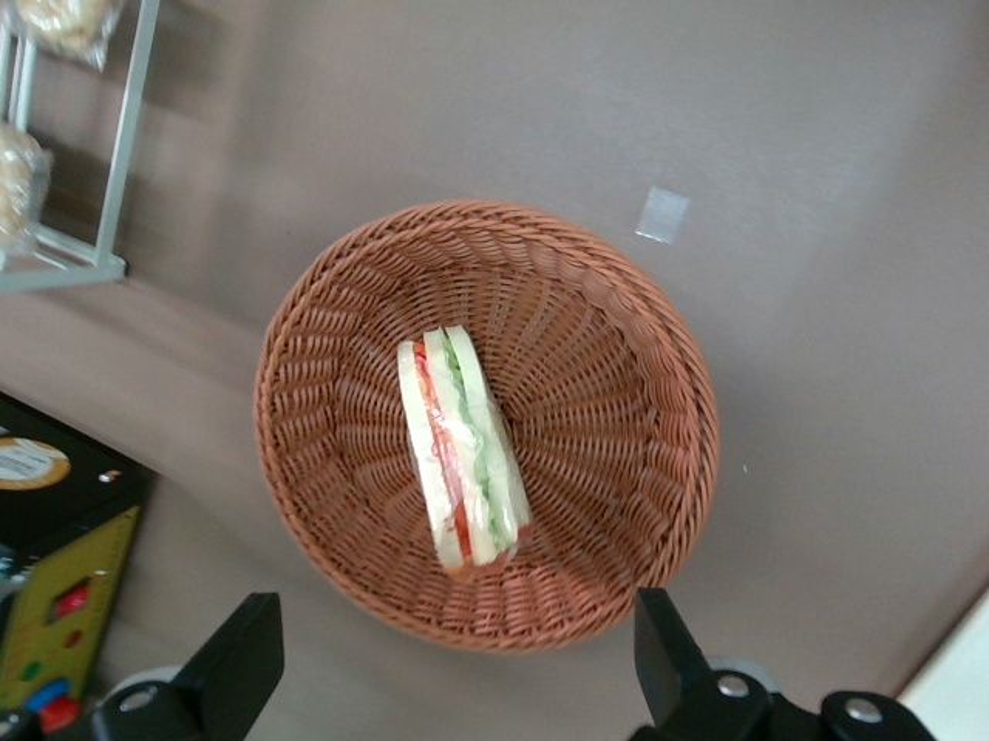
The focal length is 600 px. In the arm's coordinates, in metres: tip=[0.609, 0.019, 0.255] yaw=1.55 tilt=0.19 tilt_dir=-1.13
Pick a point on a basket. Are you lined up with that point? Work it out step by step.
Basket: at (595, 371)
Going straight down, the gripper lands at: (542, 367)
Gap right in the image ≈ 0.035 m
Gap up in the image ≈ -0.003 m
Image right, in the arm's axes = (cos(yaw), sin(yaw)) = (cos(1.55), sin(1.55)) = (0.021, 1.000)
Image up, in the arm's axes = (-sin(yaw), cos(yaw)) = (-1.000, 0.021)
Move = gap right * image right + gap up * image up = 0.035 * (0.021, 1.000) + (-0.003) * (-1.000, 0.021) = (0.004, 0.035) m
Goal = tip + move = (0.609, 0.019) + (0.004, 0.035) = (0.613, 0.054) m
Distance to move = sqrt(0.004^2 + 0.035^2) = 0.035 m
Lined up (within 0.02 m)? 0.035 >= 0.02, so no
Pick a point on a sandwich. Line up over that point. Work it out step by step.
Sandwich: at (465, 462)
Going straight down, the gripper lands at: (542, 367)
Gap right in the image ≈ -0.033 m
Gap up in the image ≈ -0.036 m
Image right, in the arm's axes = (cos(yaw), sin(yaw)) = (cos(1.55), sin(1.55)) = (0.021, 1.000)
Image up, in the arm's axes = (-sin(yaw), cos(yaw)) = (-1.000, 0.021)
Move = gap right * image right + gap up * image up = -0.033 * (0.021, 1.000) + (-0.036) * (-1.000, 0.021) = (0.035, -0.034) m
Goal = tip + move = (0.609, 0.019) + (0.035, -0.034) = (0.644, -0.015) m
Distance to move = sqrt(0.035^2 + (-0.034)^2) = 0.049 m
Lined up before moving (within 0.02 m)? 0.049 >= 0.02, so no
